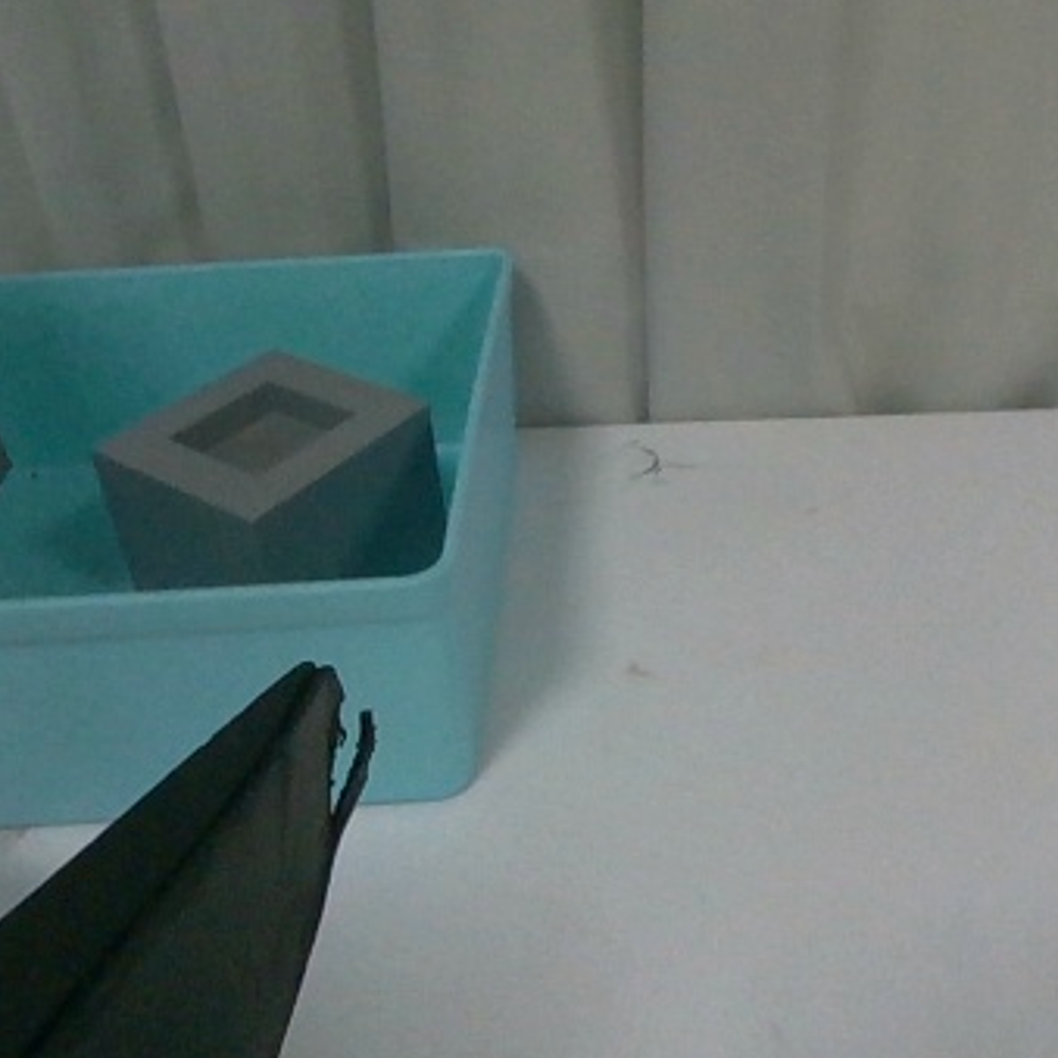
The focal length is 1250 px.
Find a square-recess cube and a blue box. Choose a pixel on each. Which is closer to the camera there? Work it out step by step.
Square-recess cube: at (288, 472), depth ≈ 44.6 cm
Blue box: at (29, 694), depth ≈ 37.9 cm
Comparison: 37.9 < 44.6
Closer: blue box
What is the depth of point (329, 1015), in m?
0.358
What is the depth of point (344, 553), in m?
0.465
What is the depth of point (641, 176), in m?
0.556
